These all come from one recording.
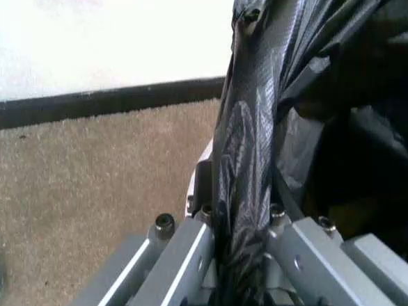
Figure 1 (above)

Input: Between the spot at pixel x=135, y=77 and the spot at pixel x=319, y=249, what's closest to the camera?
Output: the spot at pixel x=319, y=249
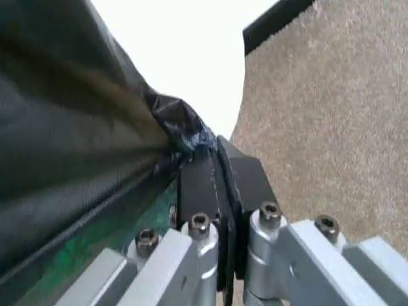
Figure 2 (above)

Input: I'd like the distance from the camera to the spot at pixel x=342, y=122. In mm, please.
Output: 466 millimeters
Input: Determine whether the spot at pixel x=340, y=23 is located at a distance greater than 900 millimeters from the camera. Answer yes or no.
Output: no
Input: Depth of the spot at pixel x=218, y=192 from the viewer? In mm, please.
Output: 112 millimeters
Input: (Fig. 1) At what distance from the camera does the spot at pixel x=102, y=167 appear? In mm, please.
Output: 420 millimeters
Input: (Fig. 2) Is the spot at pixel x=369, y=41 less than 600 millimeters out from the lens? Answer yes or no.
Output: yes
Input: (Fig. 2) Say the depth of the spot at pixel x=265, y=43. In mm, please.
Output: 583 millimeters
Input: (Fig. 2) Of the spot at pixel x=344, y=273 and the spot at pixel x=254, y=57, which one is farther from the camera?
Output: the spot at pixel x=254, y=57
